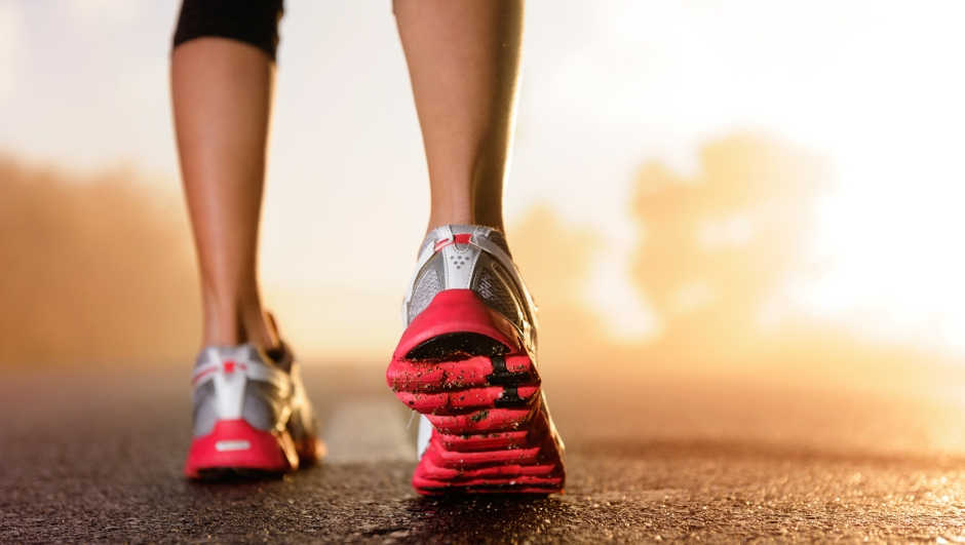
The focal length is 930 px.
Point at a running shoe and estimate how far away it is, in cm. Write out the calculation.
Pixel: (474, 371)
Opposite edges: (452, 225), (495, 492)
Span in the image = sqrt((495 - 452)**2 + (492 - 225)**2) = 270 px
Real span ~ 19.0 cm
Depth = focal length * real span / span in the image = 930 * 19.0 / 270 = 65.4 cm
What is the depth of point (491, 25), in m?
0.74
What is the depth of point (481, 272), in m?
0.69
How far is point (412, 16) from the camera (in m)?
0.75
